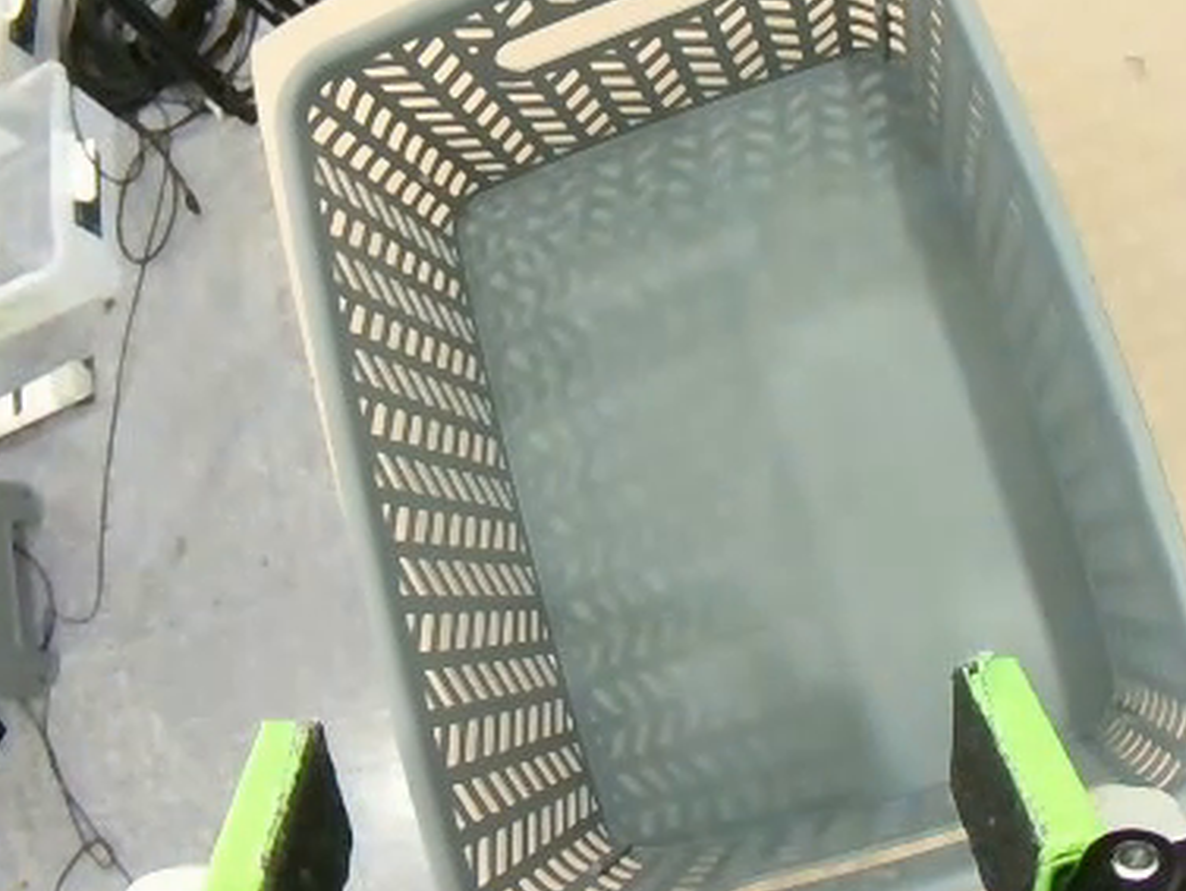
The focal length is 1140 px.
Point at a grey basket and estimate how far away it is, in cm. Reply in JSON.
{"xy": [734, 414], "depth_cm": 43.2}
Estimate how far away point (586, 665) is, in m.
0.427
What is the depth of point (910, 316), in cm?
42.3
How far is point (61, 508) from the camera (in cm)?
158.6
